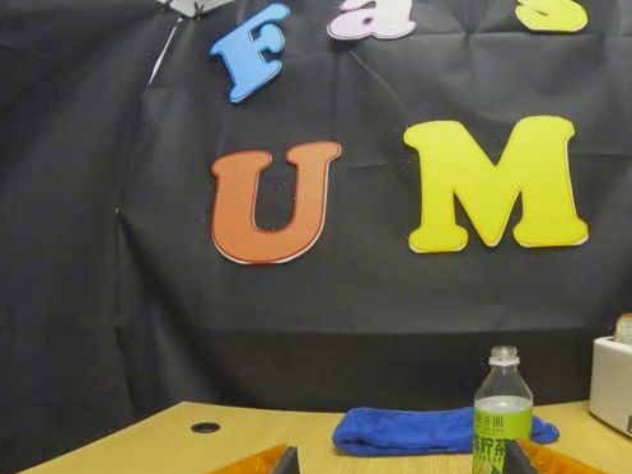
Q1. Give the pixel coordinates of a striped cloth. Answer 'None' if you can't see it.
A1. None

Q2. Find a blue cloth and give the pixel. Answer 'None' if you can't see it.
A2. (411, 430)

